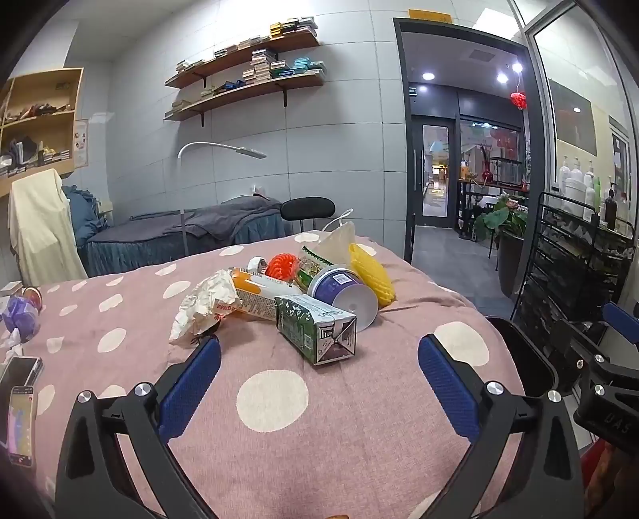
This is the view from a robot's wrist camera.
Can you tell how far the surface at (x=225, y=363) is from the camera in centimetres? 24.1 centimetres.
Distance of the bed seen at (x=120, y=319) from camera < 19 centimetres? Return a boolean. False
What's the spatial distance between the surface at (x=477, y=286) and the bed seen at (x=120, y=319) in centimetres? 257.4 centimetres.
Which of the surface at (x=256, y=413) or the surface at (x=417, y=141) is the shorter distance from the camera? The surface at (x=256, y=413).
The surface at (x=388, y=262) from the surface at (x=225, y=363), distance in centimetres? 33.6 centimetres.
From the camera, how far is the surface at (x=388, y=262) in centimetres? 45.4 centimetres.
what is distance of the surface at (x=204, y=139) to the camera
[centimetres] 151.1 centimetres.
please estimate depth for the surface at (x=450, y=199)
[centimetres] 393.7 centimetres.
